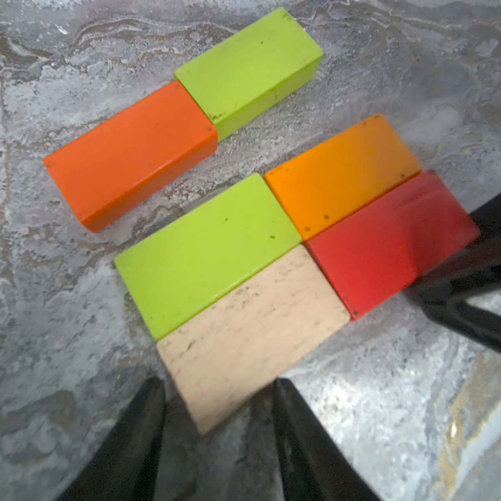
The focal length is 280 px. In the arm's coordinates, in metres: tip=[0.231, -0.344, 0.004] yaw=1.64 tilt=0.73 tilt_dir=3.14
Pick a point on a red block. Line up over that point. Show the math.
Red block: pixel (373, 254)
Where the gripper would land: (221, 394)
Offset right in the picture ≈ 0.050 m
Offset up in the picture ≈ 0.043 m
Picture right, in the arm's axes = (cos(yaw), sin(yaw)) = (cos(1.64), sin(1.64)) = (-0.069, 0.998)
Picture up, in the arm's axes = (-sin(yaw), cos(yaw)) = (-0.998, -0.069)
Move = offset right × picture right + offset up × picture up = 0.050 × (-0.069, 0.998) + 0.043 × (-0.998, -0.069) = (-0.046, 0.047) m
Goal = tip + move = (0.231, -0.344) + (-0.046, 0.047) = (0.185, -0.297) m
Distance to move = √((-0.046)² + 0.047²) = 0.066 m
Lined up already (within 0.02 m)? 0.066 ≥ 0.02, so no
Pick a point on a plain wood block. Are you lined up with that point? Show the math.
Plain wood block: pixel (266, 324)
Where the gripper would land: (221, 394)
Offset right in the picture ≈ 0.015 m
Offset up in the picture ≈ 0.022 m
Picture right, in the arm's axes = (cos(yaw), sin(yaw)) = (cos(1.64), sin(1.64)) = (-0.069, 0.998)
Picture up, in the arm's axes = (-sin(yaw), cos(yaw)) = (-0.998, -0.069)
Move = offset right × picture right + offset up × picture up = 0.015 × (-0.069, 0.998) + 0.022 × (-0.998, -0.069) = (-0.023, 0.013) m
Goal = tip + move = (0.231, -0.344) + (-0.023, 0.013) = (0.208, -0.331) m
Distance to move = √((-0.023)² + 0.013²) = 0.026 m
Lined up (within 0.02 m)? 0.026 ≥ 0.02, so no
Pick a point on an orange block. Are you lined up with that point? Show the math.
Orange block: pixel (116, 165)
Where the gripper would land: (221, 394)
Offset right in the picture ≈ -0.036 m
Offset up in the picture ≈ 0.072 m
Picture right, in the arm's axes = (cos(yaw), sin(yaw)) = (cos(1.64), sin(1.64)) = (-0.069, 0.998)
Picture up, in the arm's axes = (-sin(yaw), cos(yaw)) = (-0.998, -0.069)
Move = offset right × picture right + offset up × picture up = -0.036 × (-0.069, 0.998) + 0.072 × (-0.998, -0.069) = (-0.069, -0.041) m
Goal = tip + move = (0.231, -0.344) + (-0.069, -0.041) = (0.162, -0.385) m
Distance to move = √((-0.069)² + (-0.041)²) = 0.080 m
Lined up (within 0.02 m)? 0.080 ≥ 0.02, so no
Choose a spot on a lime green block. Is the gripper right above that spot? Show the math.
Lime green block: pixel (247, 74)
Where the gripper would land: (221, 394)
Offset right in the picture ≈ 0.011 m
Offset up in the picture ≈ 0.110 m
Picture right, in the arm's axes = (cos(yaw), sin(yaw)) = (cos(1.64), sin(1.64)) = (-0.069, 0.998)
Picture up, in the arm's axes = (-sin(yaw), cos(yaw)) = (-0.998, -0.069)
Move = offset right × picture right + offset up × picture up = 0.011 × (-0.069, 0.998) + 0.110 × (-0.998, -0.069) = (-0.111, 0.003) m
Goal = tip + move = (0.231, -0.344) + (-0.111, 0.003) = (0.120, -0.341) m
Distance to move = √((-0.111)² + 0.003²) = 0.111 m
Lined up (within 0.02 m)? 0.111 ≥ 0.02, so no
